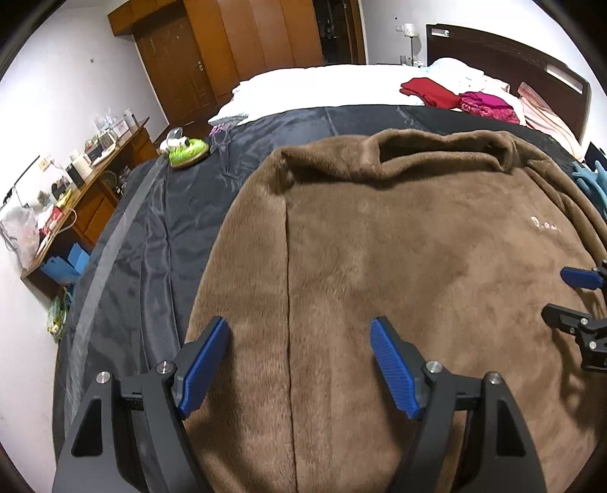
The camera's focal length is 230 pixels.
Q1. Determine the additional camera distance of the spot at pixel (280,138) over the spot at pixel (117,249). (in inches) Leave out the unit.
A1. 3.4

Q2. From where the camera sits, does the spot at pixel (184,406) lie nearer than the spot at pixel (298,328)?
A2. Yes.

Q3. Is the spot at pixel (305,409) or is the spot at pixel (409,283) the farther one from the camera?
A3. spot at pixel (409,283)

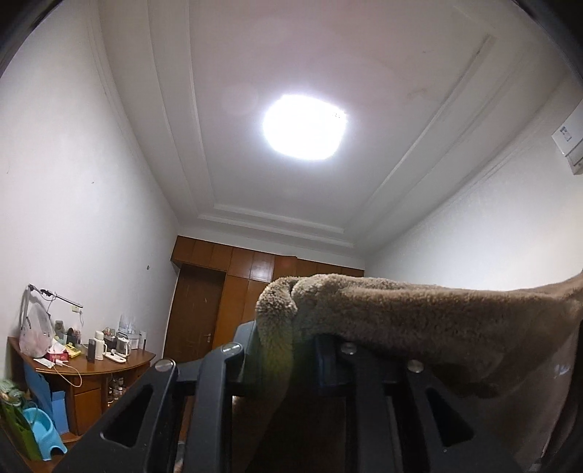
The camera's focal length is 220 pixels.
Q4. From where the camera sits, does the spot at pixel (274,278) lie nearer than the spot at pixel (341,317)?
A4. No.

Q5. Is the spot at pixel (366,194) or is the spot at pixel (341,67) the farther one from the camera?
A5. spot at pixel (366,194)

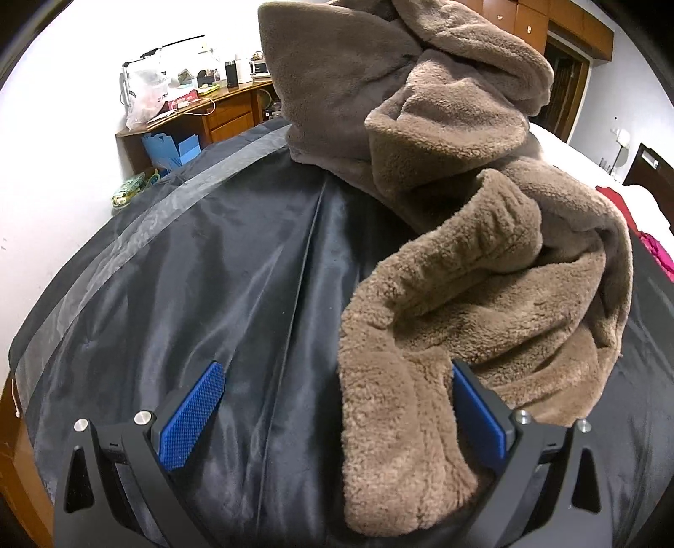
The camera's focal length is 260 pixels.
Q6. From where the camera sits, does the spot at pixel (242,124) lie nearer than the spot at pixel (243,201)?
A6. No.

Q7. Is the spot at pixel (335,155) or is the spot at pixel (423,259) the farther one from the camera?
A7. spot at pixel (335,155)

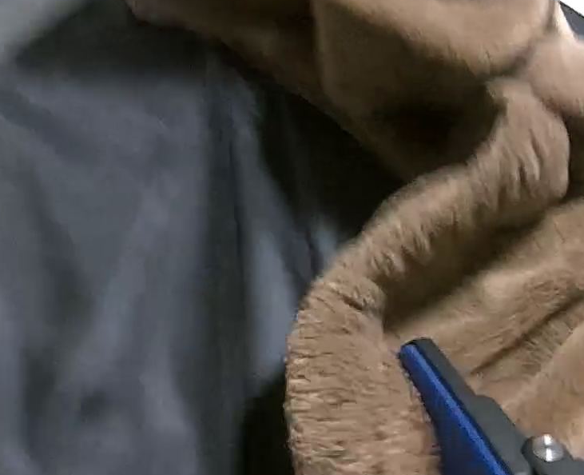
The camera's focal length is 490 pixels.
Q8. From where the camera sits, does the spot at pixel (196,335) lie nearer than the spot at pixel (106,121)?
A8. Yes.

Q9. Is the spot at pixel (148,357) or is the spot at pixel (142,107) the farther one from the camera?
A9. spot at pixel (142,107)

